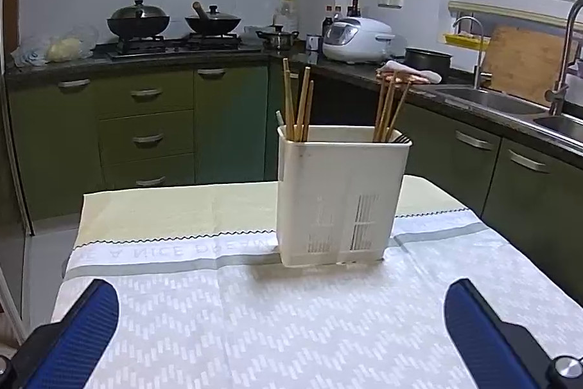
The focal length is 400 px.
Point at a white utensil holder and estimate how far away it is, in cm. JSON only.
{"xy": [339, 194], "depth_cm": 43.2}
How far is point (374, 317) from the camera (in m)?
0.389
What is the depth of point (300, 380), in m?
0.311
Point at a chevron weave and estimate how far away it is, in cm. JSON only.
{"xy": [284, 368], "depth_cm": 32.4}
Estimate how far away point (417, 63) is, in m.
1.467
